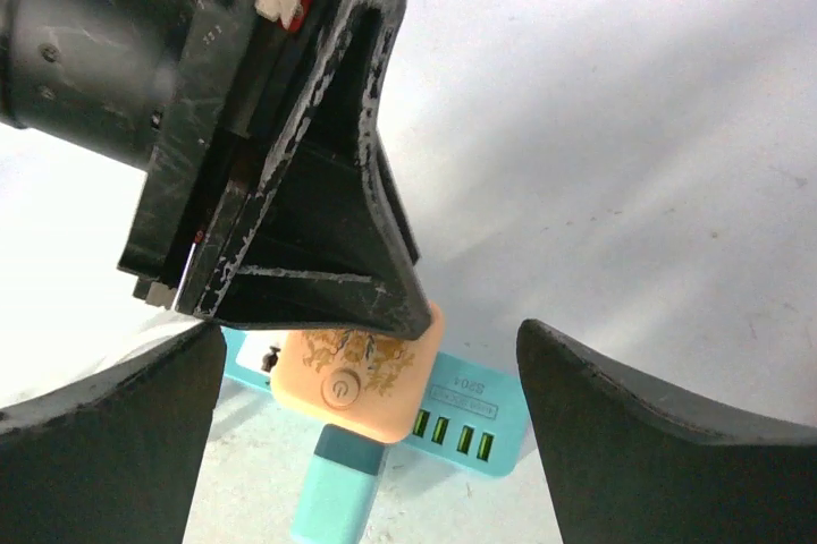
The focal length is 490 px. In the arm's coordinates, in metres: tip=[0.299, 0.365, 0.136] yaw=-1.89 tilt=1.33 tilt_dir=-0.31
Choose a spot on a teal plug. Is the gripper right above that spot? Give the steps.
Teal plug: pixel (345, 467)
Spot straight below the gripper: (377, 363)
Gap right in the image ≈ -0.014 m
Gap up in the image ≈ -0.035 m
Image right, in the arm's axes = (cos(yaw), sin(yaw)) = (cos(-1.89), sin(-1.89)) = (-0.314, -0.949)
Image up, in the arm's axes = (-sin(yaw), cos(yaw)) = (0.949, -0.314)
Move = gap right · image right + gap up · image up = -0.014 · (-0.314, -0.949) + (-0.035) · (0.949, -0.314) = (-0.029, 0.024) m
Goal = tip + move = (0.299, 0.365) + (-0.029, 0.024) = (0.270, 0.389) m
Length of the move = √((-0.029)² + 0.024²) = 0.038 m
Lined up (within 0.02 m)? 0.038 ≥ 0.02, so no
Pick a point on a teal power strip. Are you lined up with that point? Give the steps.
Teal power strip: pixel (472, 422)
Spot straight below the gripper: (377, 363)
Gap right in the image ≈ 0.041 m
Gap up in the image ≈ -0.013 m
Image right, in the arm's axes = (cos(yaw), sin(yaw)) = (cos(-1.89), sin(-1.89)) = (-0.314, -0.949)
Image up, in the arm's axes = (-sin(yaw), cos(yaw)) = (0.949, -0.314)
Move = gap right · image right + gap up · image up = 0.041 · (-0.314, -0.949) + (-0.013) · (0.949, -0.314) = (-0.025, -0.035) m
Goal = tip + move = (0.299, 0.365) + (-0.025, -0.035) = (0.274, 0.330) m
Length of the move = √((-0.025)² + (-0.035)²) = 0.043 m
Lined up (within 0.02 m)? 0.043 ≥ 0.02, so no
